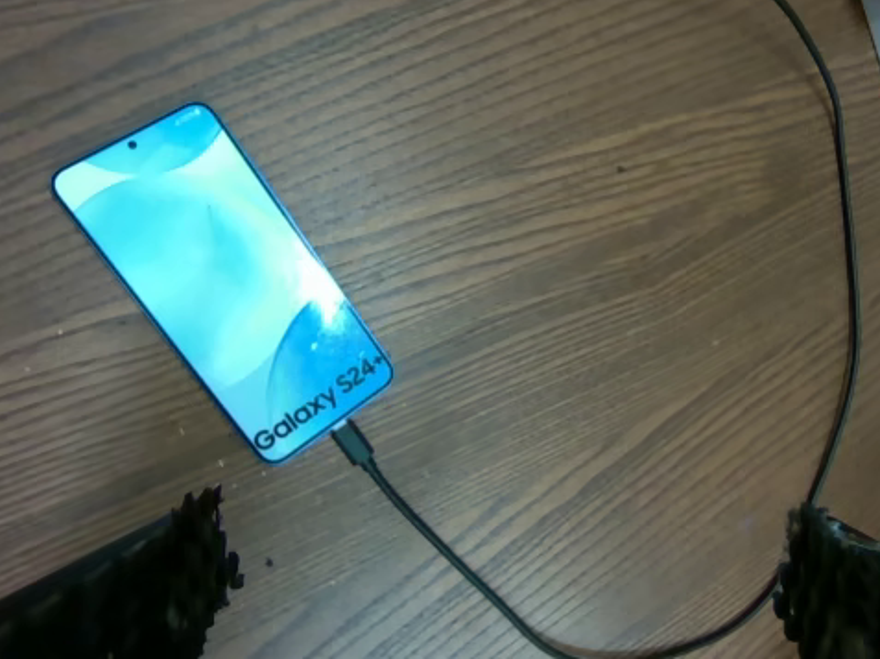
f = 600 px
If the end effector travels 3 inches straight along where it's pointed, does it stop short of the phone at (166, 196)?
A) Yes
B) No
A)
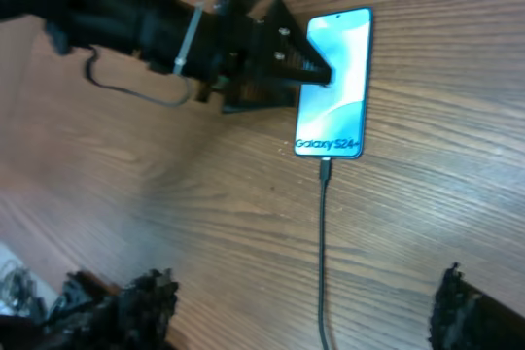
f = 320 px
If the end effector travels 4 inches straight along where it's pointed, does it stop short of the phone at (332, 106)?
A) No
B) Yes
B)
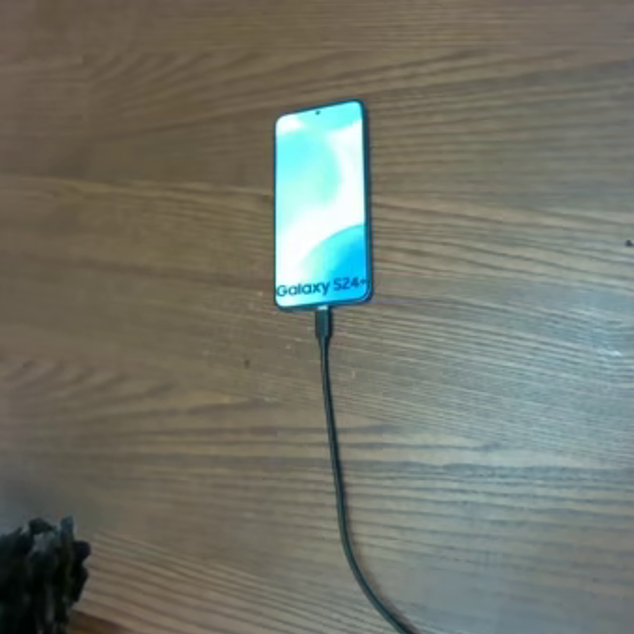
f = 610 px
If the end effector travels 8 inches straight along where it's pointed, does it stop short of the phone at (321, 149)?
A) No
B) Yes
B)
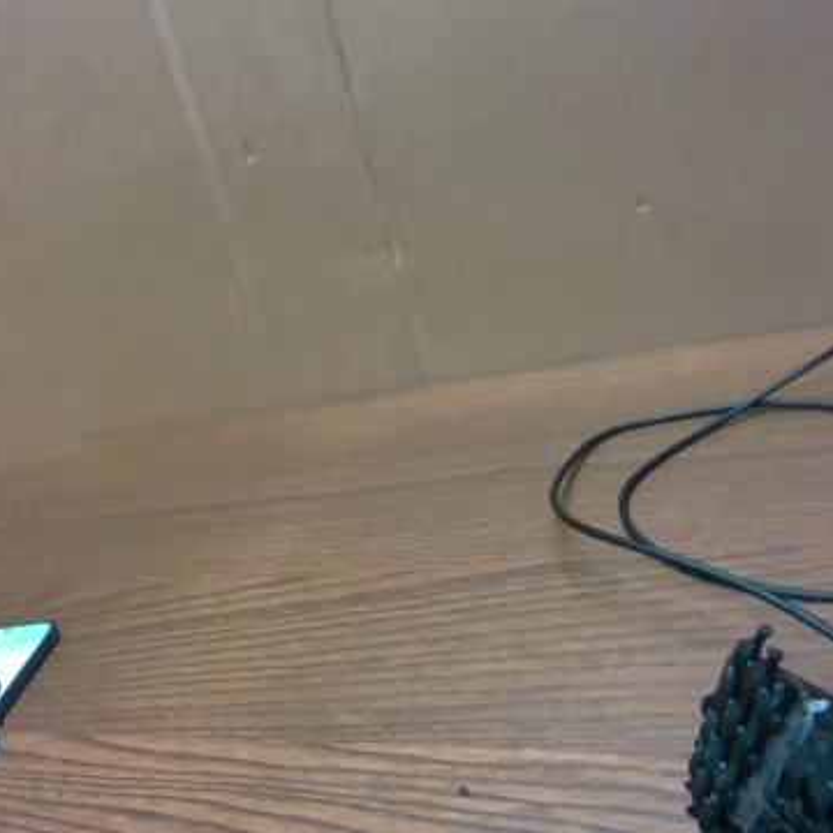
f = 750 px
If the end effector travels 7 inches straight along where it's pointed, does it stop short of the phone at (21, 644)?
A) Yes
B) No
A)
